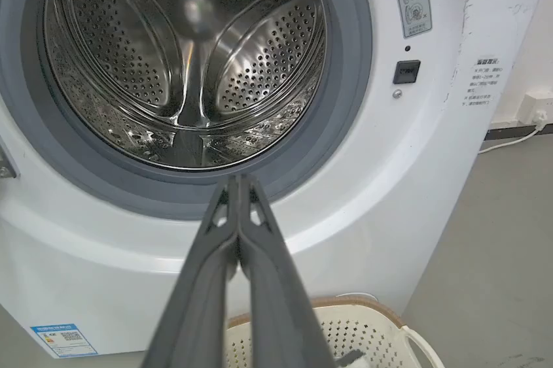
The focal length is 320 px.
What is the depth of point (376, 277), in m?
0.461
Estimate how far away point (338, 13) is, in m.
0.263
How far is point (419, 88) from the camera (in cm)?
30.9
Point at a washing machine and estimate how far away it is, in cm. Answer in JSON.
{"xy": [0, 58], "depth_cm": 26.2}
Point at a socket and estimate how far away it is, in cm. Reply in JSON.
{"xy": [541, 100], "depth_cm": 90.4}
